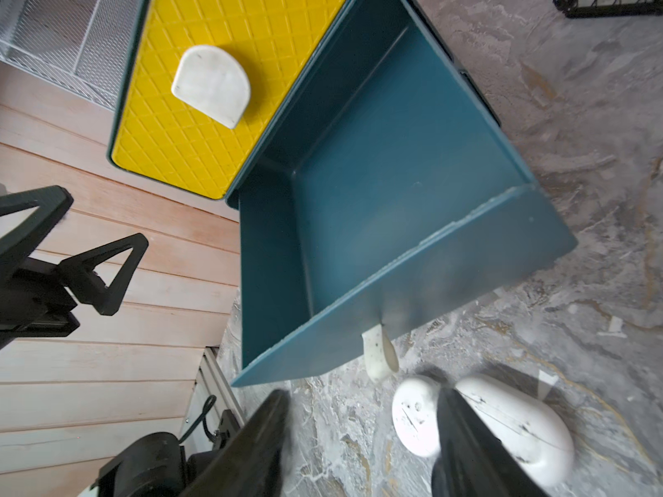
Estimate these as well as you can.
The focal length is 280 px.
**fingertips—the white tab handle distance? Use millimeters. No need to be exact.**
35 mm

